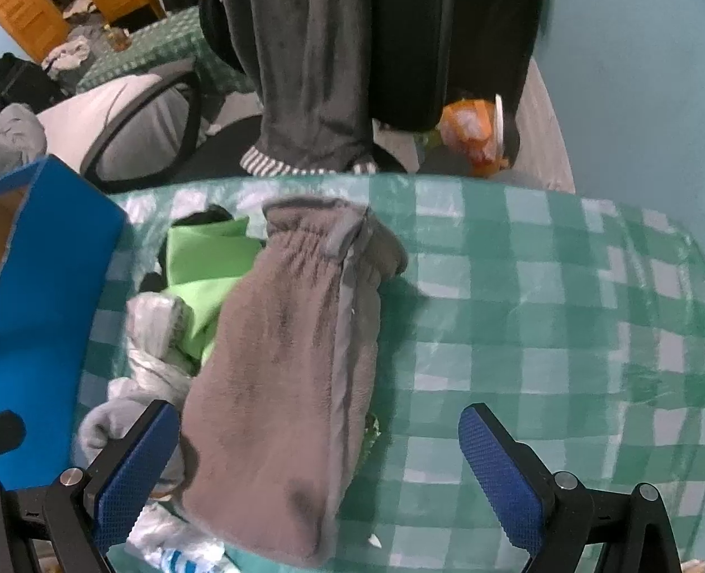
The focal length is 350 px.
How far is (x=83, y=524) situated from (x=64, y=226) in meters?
0.27

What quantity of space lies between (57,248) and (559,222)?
1.306ft

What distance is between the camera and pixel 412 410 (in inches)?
7.86

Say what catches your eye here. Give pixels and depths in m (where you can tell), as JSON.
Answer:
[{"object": "orange bag", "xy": [471, 128], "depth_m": 0.702}, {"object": "long grey-brown fleece mitten", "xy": [285, 390], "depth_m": 0.170}, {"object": "lime green cloth", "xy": [202, 279], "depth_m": 0.223}, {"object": "blue wall", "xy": [666, 88]}, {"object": "empty blue cardboard box", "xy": [45, 293], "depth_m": 0.194}, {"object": "dark grey garment", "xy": [308, 48], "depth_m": 0.409}]

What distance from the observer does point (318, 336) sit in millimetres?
173

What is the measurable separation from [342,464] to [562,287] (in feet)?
0.61

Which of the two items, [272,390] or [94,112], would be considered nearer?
[272,390]

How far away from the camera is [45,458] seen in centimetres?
18.2

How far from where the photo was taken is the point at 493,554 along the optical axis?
0.517 feet

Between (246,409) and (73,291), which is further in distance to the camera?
(73,291)

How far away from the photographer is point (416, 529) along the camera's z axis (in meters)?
0.17

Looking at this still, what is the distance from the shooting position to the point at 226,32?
45.0 cm

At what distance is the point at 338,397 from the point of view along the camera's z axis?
0.17 meters

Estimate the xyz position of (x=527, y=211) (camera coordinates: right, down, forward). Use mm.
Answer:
(133, -58, 234)

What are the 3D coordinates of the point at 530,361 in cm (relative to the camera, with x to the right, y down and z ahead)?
(11.6, 4.6, 19.9)

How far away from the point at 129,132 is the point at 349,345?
1100 millimetres

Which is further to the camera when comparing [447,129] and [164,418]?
[447,129]

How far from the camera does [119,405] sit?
0.14 m
